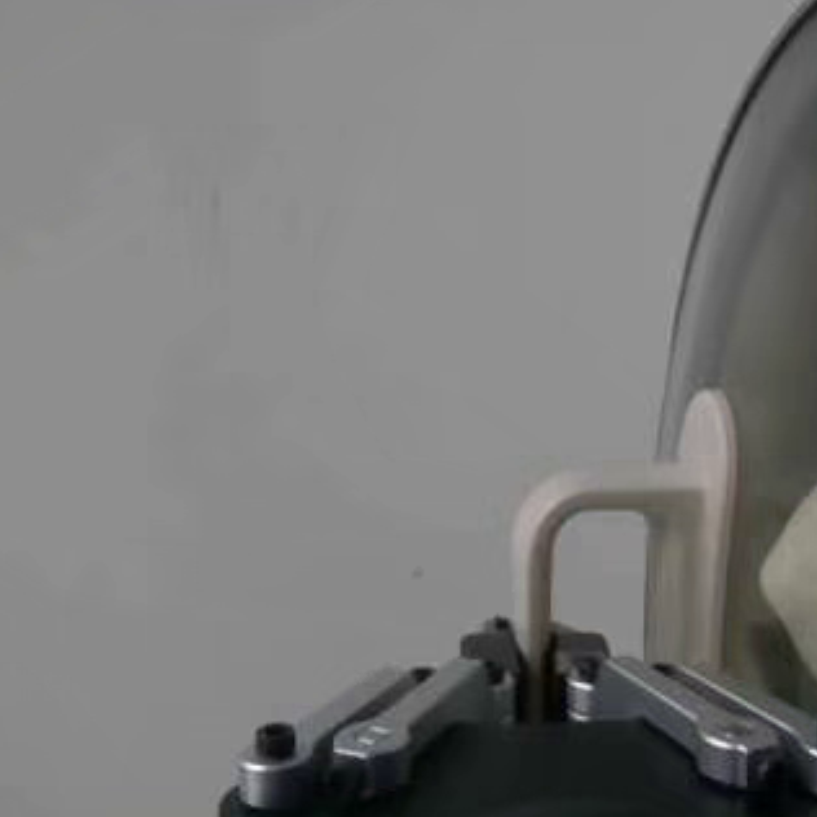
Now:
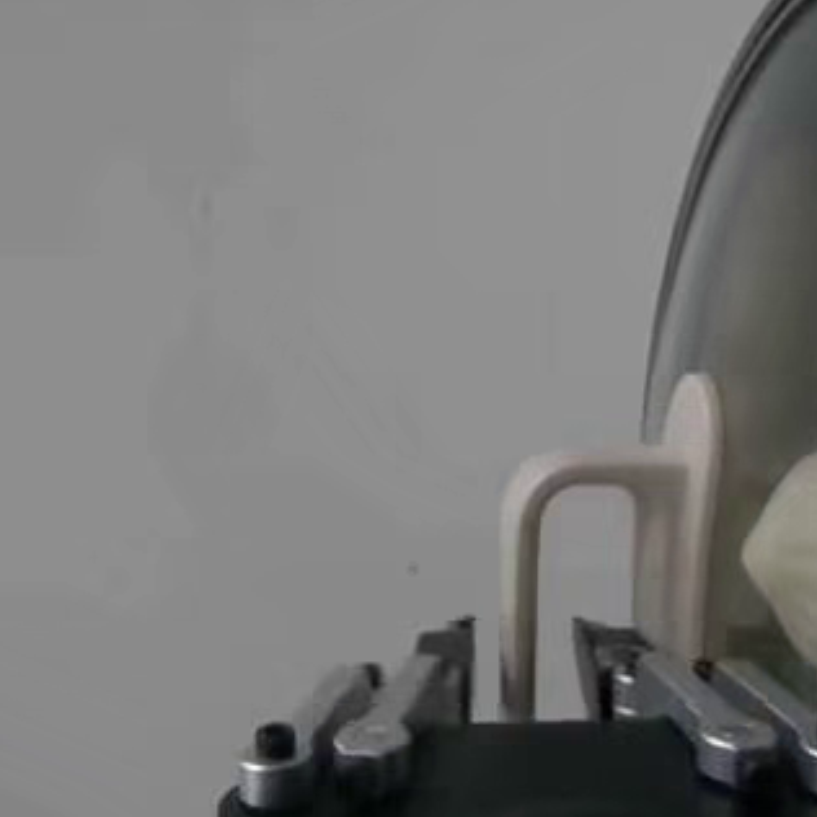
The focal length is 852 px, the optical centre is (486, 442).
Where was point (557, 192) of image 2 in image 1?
[573, 198]
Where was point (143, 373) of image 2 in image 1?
[149, 367]
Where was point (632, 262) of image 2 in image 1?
[646, 271]
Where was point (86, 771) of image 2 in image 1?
[79, 767]
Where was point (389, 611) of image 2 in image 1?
[389, 615]
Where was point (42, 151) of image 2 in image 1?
[55, 139]
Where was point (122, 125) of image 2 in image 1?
[136, 116]
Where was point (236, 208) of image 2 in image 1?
[249, 203]
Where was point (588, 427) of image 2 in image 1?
[596, 436]
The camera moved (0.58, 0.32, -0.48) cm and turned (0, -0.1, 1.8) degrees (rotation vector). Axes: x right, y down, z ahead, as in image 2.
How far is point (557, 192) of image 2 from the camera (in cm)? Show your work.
Match in image 1: (573, 198)
Lens distortion: small
With the camera's turn undone = (573, 198) rotated by (0, 0.1, -1.8) degrees = (567, 195)
Disparity in x = 567 - 557 = 10 px
Pixels from centre = 567 - 486 = 81 px
Depth = (focal length * move right - pixels from centre * move ahead) / disparity = (852 * 0.58 - 81 * (-0.48)) / 10 = (494.16 - (-38.88)) / 10 = 533.04 / 10 = 53.3 cm
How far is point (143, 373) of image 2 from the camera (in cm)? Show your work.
Match in image 1: (149, 367)
Lens distortion: small
With the camera's turn undone = (149, 367) rotated by (0, 0.1, -1.8) degrees = (149, 378)
Disparity in x = 149 - 143 = 6 px, too small to triangulate
Estimated depth: about 54.0 cm
